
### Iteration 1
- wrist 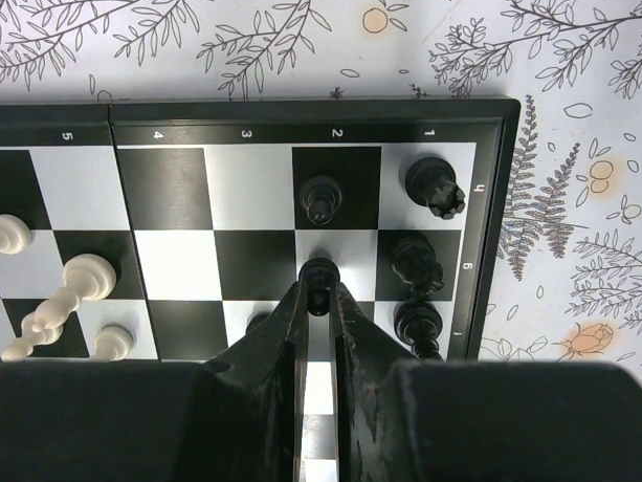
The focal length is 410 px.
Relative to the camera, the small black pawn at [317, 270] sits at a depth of 15.5 cm.

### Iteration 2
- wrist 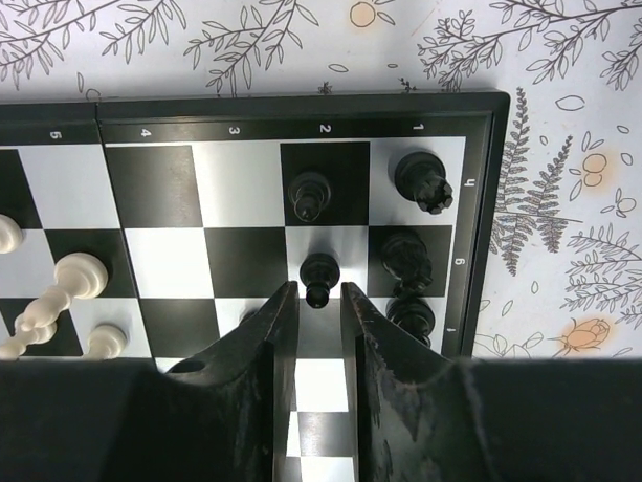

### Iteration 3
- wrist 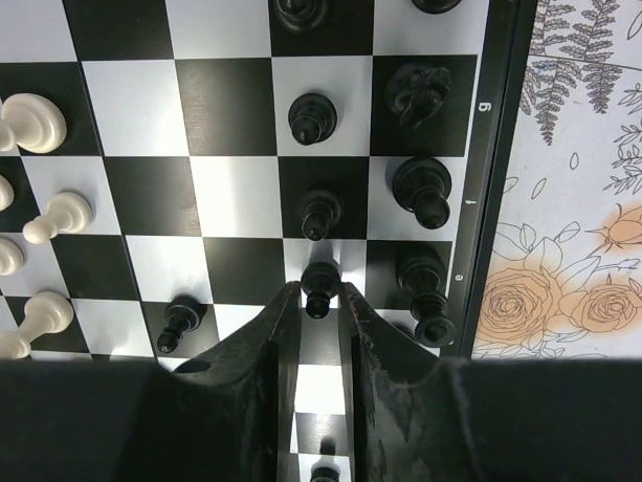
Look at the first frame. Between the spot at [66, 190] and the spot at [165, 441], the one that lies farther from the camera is the spot at [66, 190].
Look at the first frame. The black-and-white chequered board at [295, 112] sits 14.0 cm from the camera.

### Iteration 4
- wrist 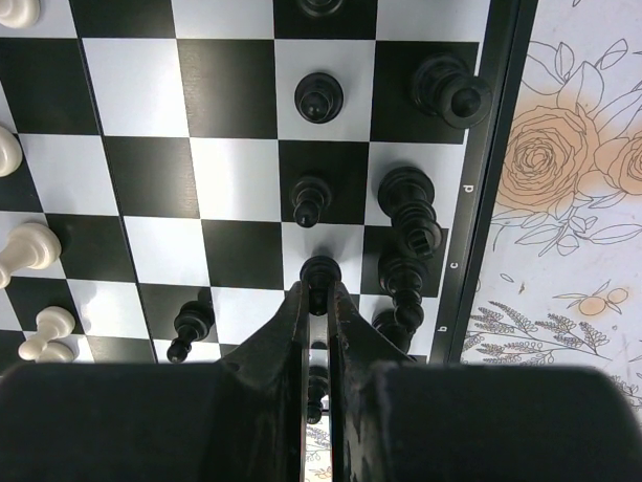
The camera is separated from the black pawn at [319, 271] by 15.6 cm.
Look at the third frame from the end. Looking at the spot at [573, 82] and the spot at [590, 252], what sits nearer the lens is the spot at [573, 82].
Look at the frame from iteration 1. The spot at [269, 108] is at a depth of 14.0 cm.

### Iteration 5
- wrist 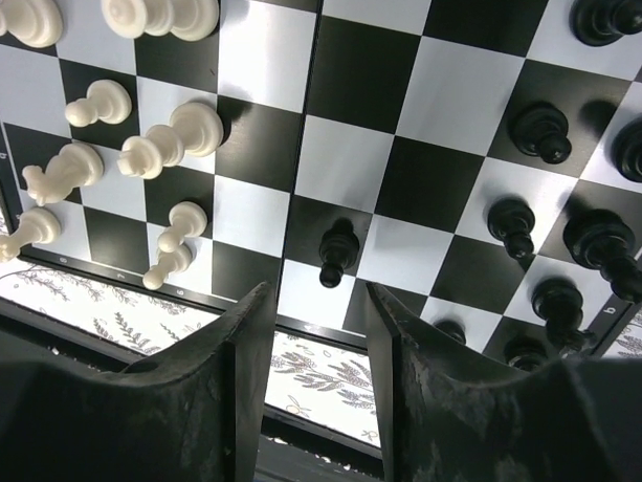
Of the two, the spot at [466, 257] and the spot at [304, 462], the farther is the spot at [304, 462].
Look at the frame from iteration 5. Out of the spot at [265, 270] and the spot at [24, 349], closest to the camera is the spot at [265, 270].
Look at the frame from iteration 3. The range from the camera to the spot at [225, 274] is 16.6 cm.
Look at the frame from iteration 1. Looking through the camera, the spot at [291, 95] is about 15.3 cm away.
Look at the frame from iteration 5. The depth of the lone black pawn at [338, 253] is 16.1 cm.
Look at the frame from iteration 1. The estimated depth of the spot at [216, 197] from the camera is 15.3 cm.
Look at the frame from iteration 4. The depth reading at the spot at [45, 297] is 18.4 cm.
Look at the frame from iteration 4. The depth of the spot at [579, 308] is 18.6 cm.
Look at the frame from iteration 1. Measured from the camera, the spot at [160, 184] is 15.2 cm away.
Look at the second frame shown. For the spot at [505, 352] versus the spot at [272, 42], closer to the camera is the spot at [272, 42].
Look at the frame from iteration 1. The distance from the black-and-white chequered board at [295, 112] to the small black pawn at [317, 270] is 5.8 cm.
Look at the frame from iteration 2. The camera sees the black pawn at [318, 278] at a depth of 15.4 cm.
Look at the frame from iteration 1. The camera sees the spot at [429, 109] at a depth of 13.8 cm.
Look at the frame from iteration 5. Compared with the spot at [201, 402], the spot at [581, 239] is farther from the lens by 7.5 cm.
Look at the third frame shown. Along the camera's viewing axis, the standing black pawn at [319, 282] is 15.2 cm out.
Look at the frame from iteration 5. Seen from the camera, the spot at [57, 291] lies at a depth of 24.5 cm.
